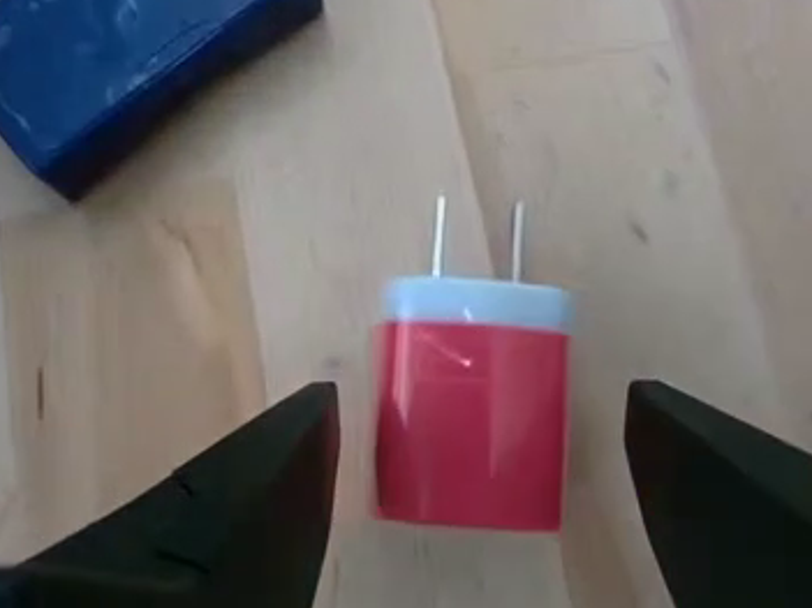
**Question:** Suppose the camera faces due south. Is the dark blue block at (126, 17) on the west or east side of the pink-red charger plug?
a) east
b) west
**Answer:** a) east

**Question:** Would the left arm have the shorter reach to the dark blue block at (126, 17), if arms stood at the photo's left and right edges?
a) yes
b) no
**Answer:** a) yes

